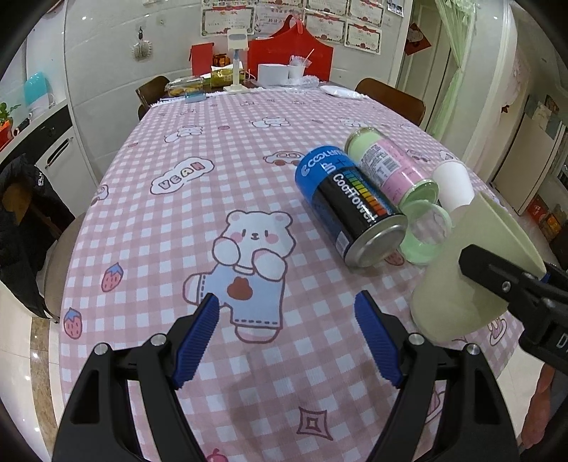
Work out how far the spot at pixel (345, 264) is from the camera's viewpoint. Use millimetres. 194 millimetres.
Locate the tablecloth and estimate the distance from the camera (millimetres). (178, 249), 188 millimetres
